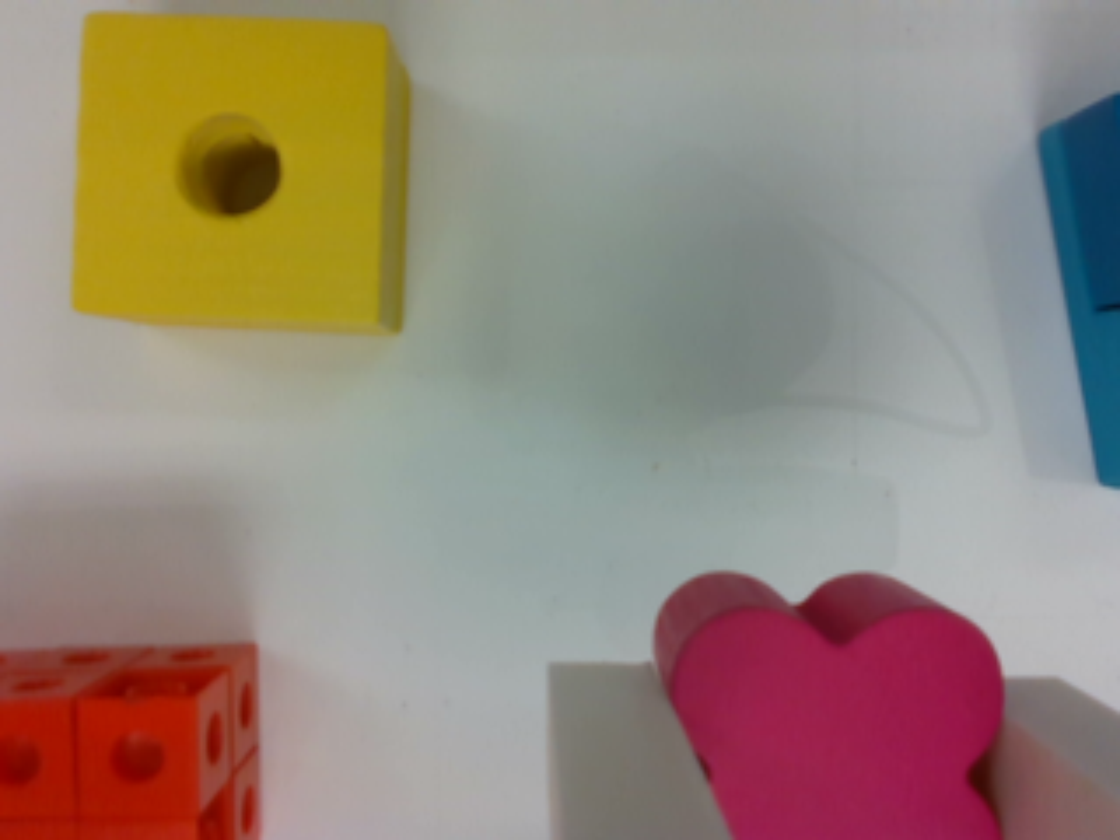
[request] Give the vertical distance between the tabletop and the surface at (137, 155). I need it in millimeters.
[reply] 30
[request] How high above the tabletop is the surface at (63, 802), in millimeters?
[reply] 37
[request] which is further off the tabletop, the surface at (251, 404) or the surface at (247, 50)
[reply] surface at (247, 50)
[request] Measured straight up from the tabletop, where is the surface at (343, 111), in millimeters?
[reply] 29
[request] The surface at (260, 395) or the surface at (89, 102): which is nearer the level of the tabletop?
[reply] surface at (260, 395)
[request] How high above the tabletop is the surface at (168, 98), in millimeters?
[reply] 30
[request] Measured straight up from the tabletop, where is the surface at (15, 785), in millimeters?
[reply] 37
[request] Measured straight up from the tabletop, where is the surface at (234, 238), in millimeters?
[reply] 29
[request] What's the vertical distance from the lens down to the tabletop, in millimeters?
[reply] 209
